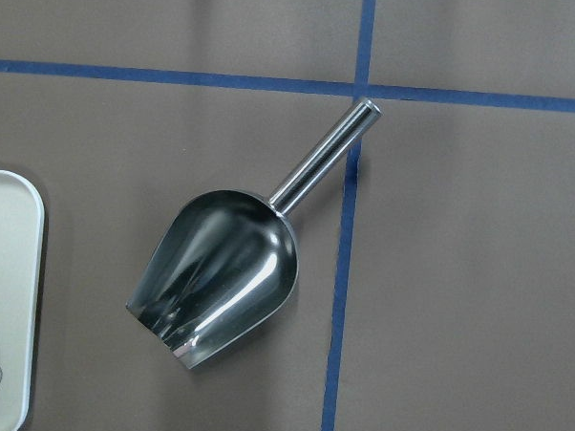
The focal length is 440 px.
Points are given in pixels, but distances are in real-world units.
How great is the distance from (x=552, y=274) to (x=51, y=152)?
1.323 feet

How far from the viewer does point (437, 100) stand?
1.093 feet

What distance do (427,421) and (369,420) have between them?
0.146 feet

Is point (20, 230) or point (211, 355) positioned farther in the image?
point (20, 230)

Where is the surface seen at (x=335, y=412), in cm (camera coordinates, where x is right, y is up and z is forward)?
(3.8, -15.4, 34.7)

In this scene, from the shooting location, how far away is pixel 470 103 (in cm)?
33.1

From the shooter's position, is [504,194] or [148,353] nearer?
[504,194]

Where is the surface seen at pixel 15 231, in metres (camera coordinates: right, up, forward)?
(-0.221, -0.013, 0.359)

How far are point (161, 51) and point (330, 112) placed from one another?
0.464 feet

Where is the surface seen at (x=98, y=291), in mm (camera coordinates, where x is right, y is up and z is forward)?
(-153, -62, 359)

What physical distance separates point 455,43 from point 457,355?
237 millimetres

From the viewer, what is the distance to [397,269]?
340mm

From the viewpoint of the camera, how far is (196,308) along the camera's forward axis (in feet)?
1.078

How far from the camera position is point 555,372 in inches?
13.11

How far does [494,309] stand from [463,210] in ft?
0.257

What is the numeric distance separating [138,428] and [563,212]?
14.68 inches

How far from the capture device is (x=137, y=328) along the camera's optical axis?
357 mm

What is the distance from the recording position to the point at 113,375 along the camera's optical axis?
36.0cm

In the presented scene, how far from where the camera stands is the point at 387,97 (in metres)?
0.336

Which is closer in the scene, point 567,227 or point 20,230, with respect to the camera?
point 567,227

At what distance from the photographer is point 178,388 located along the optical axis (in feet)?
1.169
